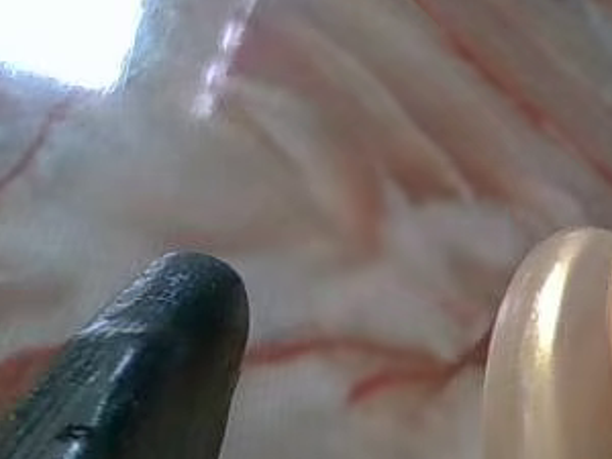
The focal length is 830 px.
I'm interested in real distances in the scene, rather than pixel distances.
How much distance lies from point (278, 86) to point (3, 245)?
0.248 feet

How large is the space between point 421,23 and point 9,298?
0.151m

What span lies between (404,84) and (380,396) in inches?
3.81

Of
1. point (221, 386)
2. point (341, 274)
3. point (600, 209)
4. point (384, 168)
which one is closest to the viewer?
point (221, 386)

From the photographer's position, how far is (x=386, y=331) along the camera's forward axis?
0.152 meters

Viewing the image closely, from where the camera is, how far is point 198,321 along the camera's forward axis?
90 mm

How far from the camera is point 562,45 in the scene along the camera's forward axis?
0.273m

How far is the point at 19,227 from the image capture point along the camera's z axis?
0.444 feet

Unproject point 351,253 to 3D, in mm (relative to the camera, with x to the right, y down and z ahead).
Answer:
(9, 5, 162)

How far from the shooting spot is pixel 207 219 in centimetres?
15.1

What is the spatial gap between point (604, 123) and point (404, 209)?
104mm

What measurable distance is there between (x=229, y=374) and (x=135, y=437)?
30 mm

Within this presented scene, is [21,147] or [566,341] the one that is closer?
[566,341]

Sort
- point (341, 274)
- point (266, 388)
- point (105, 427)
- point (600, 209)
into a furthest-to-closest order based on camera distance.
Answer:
point (600, 209) > point (341, 274) > point (266, 388) > point (105, 427)

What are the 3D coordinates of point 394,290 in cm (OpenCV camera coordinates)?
(1.7, 1.2, 16.0)

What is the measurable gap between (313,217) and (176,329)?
0.265 feet

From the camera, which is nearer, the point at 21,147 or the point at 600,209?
the point at 21,147

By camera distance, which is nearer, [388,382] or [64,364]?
[64,364]

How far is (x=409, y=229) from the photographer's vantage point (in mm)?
174

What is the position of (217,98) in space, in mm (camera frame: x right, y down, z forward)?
(-17, -27, 175)

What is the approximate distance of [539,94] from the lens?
241 mm

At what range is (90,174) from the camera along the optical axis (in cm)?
14.8

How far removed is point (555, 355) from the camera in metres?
0.087
